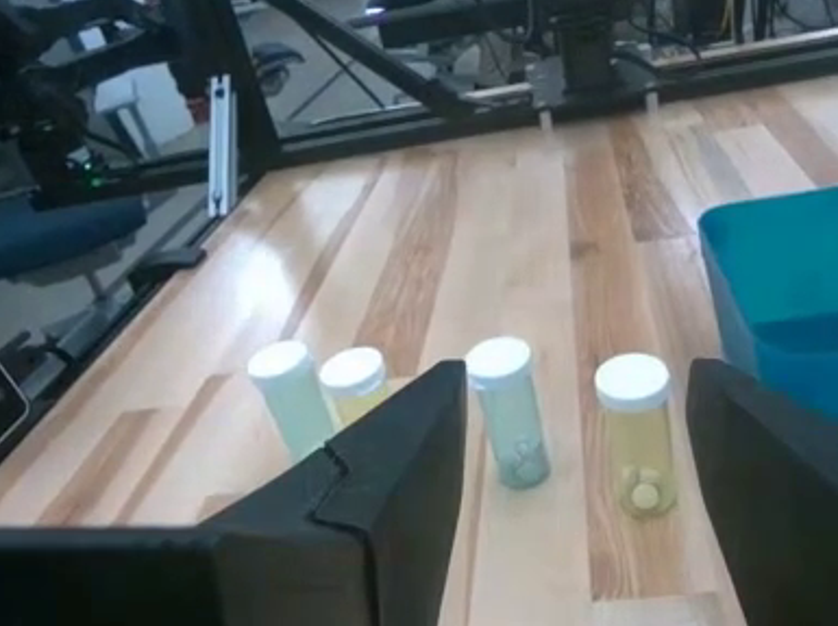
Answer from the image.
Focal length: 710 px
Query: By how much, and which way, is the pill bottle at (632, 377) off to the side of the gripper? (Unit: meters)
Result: Right by 0.032 meters
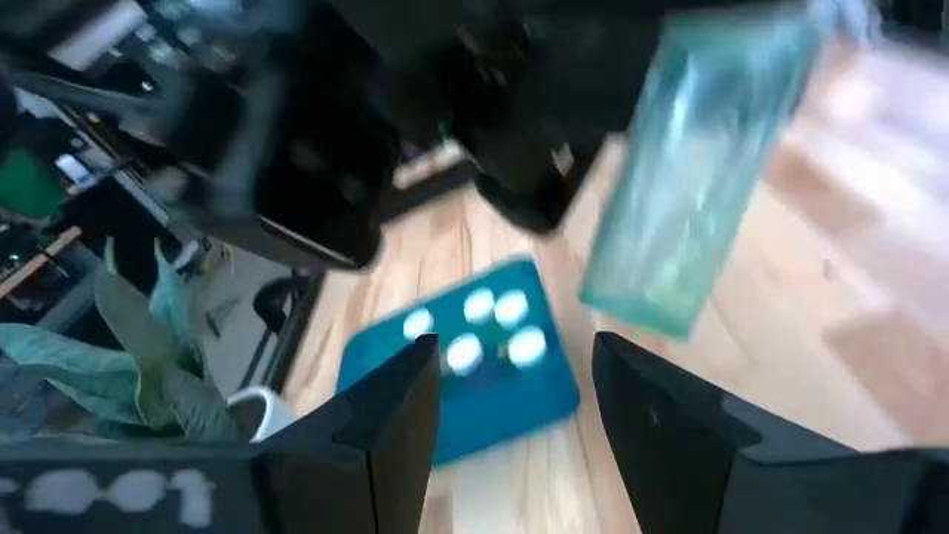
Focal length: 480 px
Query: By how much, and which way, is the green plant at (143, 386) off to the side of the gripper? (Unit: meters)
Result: Left by 0.241 meters
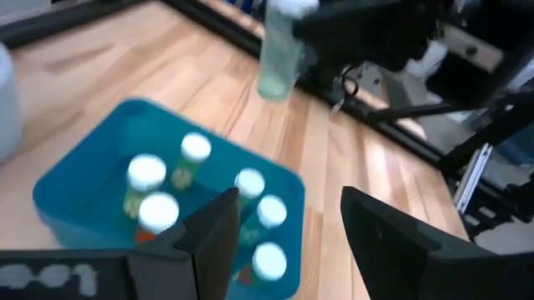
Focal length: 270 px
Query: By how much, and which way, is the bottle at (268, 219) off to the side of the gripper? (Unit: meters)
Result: Left by 0.011 meters
